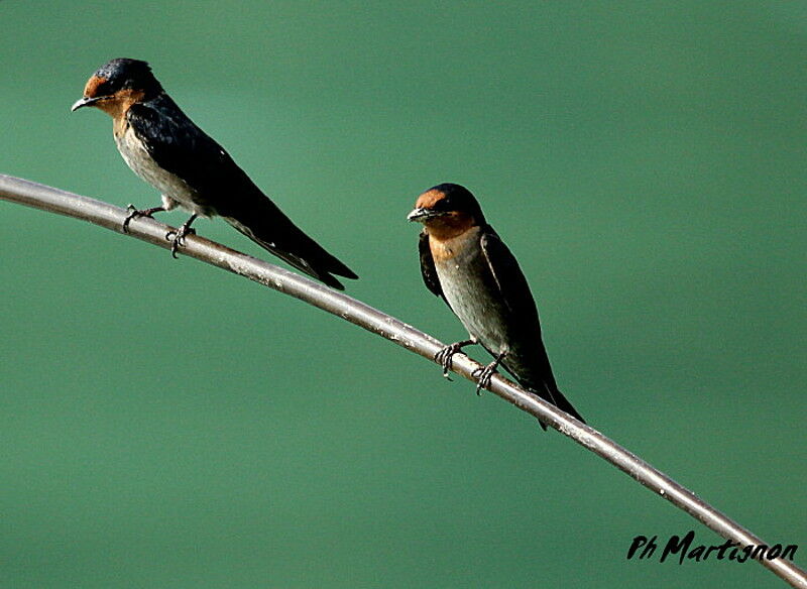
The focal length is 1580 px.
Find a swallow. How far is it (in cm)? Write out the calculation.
Position in the image: (194, 169)
Edges: (91, 79), (341, 288)
Span in pixels = sqrt((341 - 91)^2 + (288 - 79)^2) = 326 px
Actual span ≈ 12.0 cm
Depth = focal length * actual span / span in pixels = 1580 * 12.0 / 326 = 58.2 cm
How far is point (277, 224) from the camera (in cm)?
55.1
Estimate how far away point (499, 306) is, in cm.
64.2
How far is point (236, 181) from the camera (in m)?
0.574
